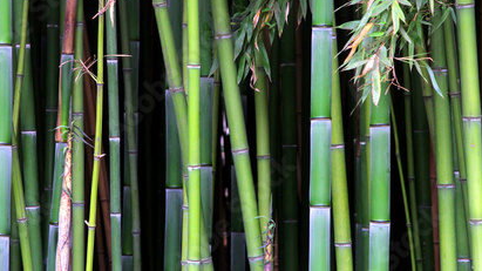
[request] Guess the length of the green leaf located at (375, 83). Tell me briefly.
[reply] Maybe 0.3 feet.
[request] What distance is there between the tall bamboo cane located at (133, 85) and the leafy sprig on stalk located at (395, 17)? Tell me briefly.
[reply] Roughly 3.5 feet in a straight line.
[request] how far away is the green leaf located at (375, 83) from the camera in this shot
Tell me briefly.
[reply] I'd estimate 7.4 feet.
